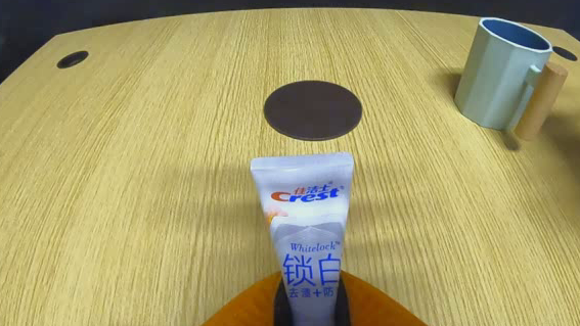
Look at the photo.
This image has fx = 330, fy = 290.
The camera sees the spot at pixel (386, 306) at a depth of 4 inches.
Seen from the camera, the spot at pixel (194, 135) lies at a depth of 12 inches.
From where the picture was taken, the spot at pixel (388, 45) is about 16 inches away.
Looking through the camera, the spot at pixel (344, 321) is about 4 inches away.
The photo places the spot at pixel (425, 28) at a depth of 18 inches.
